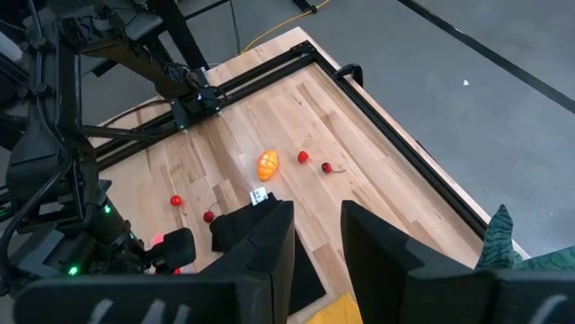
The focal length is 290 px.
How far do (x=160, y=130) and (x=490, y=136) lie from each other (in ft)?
5.294

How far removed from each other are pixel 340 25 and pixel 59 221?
235.3 centimetres

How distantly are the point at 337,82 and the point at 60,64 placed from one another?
0.594m

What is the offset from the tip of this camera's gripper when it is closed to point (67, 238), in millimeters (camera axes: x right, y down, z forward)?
(-233, 55, 176)

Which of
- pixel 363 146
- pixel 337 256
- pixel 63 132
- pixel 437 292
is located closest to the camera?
pixel 437 292

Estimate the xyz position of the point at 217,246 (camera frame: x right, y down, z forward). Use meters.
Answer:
(-0.151, 0.168, 0.589)

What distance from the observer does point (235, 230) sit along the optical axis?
0.592 metres

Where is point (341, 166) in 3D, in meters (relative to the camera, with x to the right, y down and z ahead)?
(0.109, 0.007, 0.649)

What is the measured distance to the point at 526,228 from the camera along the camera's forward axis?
1.286 m

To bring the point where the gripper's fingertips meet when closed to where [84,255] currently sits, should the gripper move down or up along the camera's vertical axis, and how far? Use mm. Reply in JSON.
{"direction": "down", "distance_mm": 73}

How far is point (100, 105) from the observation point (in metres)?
2.155

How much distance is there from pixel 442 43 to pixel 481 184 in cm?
107.1

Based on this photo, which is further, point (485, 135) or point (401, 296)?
point (485, 135)

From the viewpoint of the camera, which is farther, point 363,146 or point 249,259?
point 363,146

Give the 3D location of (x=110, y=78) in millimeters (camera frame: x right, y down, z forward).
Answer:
(-1448, -670, 2304)

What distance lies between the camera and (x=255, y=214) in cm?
61.5

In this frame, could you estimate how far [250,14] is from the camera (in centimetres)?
255.9

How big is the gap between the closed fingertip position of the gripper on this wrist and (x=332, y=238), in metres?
0.482

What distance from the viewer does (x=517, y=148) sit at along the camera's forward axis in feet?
4.881

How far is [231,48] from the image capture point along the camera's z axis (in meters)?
2.345

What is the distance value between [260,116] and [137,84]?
187.7cm

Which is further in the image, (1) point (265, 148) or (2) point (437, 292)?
(1) point (265, 148)

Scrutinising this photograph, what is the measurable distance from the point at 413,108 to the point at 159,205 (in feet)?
5.046

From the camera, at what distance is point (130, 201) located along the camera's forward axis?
708 mm

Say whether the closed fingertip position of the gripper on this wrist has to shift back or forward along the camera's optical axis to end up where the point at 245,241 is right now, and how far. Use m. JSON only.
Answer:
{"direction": "back", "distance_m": 0.036}

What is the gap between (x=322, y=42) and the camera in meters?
2.190

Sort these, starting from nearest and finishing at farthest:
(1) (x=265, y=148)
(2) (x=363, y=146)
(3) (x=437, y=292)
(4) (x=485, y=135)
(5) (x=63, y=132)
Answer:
(3) (x=437, y=292) → (5) (x=63, y=132) → (2) (x=363, y=146) → (1) (x=265, y=148) → (4) (x=485, y=135)
